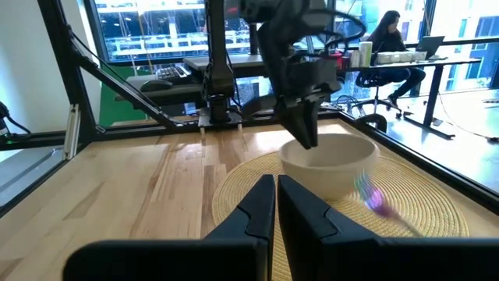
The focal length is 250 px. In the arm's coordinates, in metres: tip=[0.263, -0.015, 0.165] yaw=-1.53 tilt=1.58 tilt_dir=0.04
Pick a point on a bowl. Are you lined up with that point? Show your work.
Bowl: at (316, 172)
Where the gripper would land if it went straight down: below the image
Offset right in the image ≈ 0.066 m
Offset up in the image ≈ 0.210 m
Image right, in the arm's axes = (cos(yaw), sin(yaw)) = (cos(-1.53), sin(-1.53)) = (0.041, -0.999)
Image up, in the arm's axes = (-sin(yaw), cos(yaw)) = (0.999, 0.041)
Move = offset right * image right + offset up * image up = 0.066 * (0.041, -0.999) + 0.210 * (0.999, 0.041) = (0.212, -0.057) m
Goal = tip + move = (0.263, -0.015) + (0.212, -0.057) = (0.475, -0.072) m
Length of the move = sqrt(0.212^2 + (-0.057)^2) = 0.220 m
Lined up (within 0.02 m)? 0.220 >= 0.02, so no
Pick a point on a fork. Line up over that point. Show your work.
Fork: at (371, 194)
Where the gripper would land if it went straight down: below the image
Offset right in the image ≈ 0.164 m
Offset up in the image ≈ 0.253 m
Image right, in the arm's axes = (cos(yaw), sin(yaw)) = (cos(-1.53), sin(-1.53)) = (0.041, -0.999)
Image up, in the arm's axes = (-sin(yaw), cos(yaw)) = (0.999, 0.041)
Move = offset right * image right + offset up * image up = 0.164 * (0.041, -0.999) + 0.253 * (0.999, 0.041) = (0.259, -0.153) m
Goal = tip + move = (0.263, -0.015) + (0.259, -0.153) = (0.522, -0.168) m
Length of the move = sqrt(0.259^2 + (-0.153)^2) = 0.301 m
Lined up already (within 0.02 m)? 0.301 >= 0.02, so no
